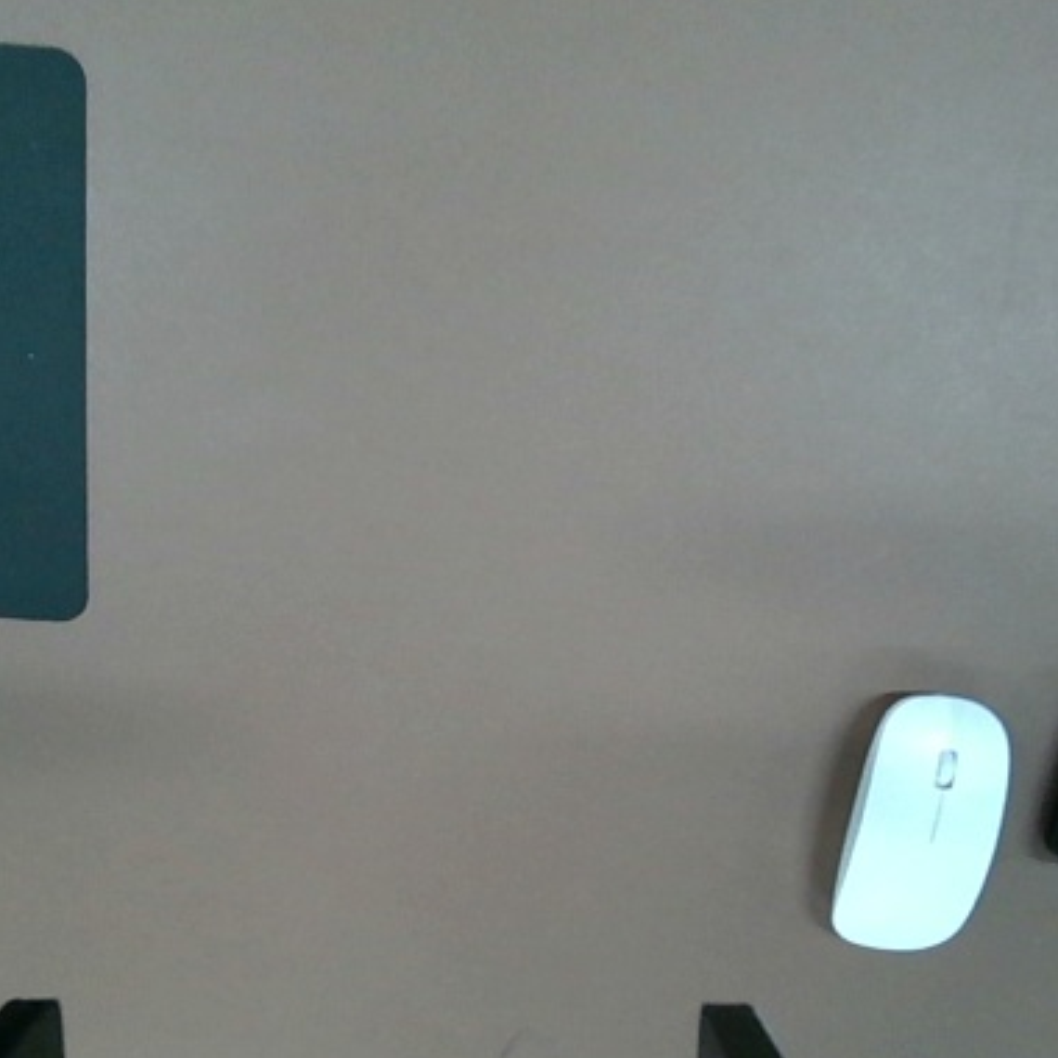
How wide is the white mouse at (931,797), for grasping purposes? Answer: 59mm.
How long is the white mouse at (931,797)? Answer: 109mm.
